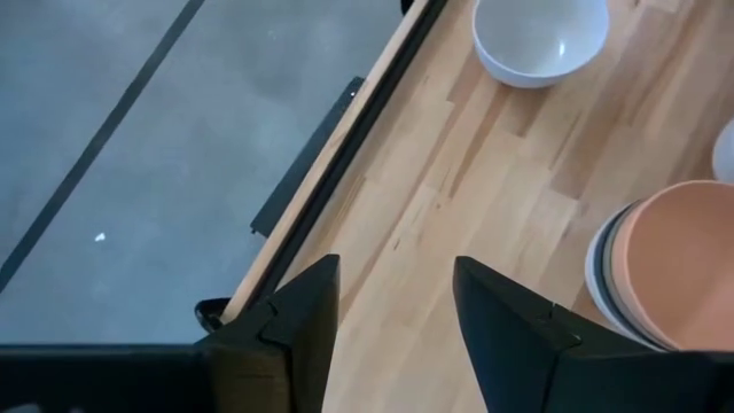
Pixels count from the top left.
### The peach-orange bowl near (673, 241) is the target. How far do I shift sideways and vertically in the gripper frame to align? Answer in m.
right 0.250 metres, down 0.078 metres

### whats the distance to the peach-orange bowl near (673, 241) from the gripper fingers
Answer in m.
0.324 metres

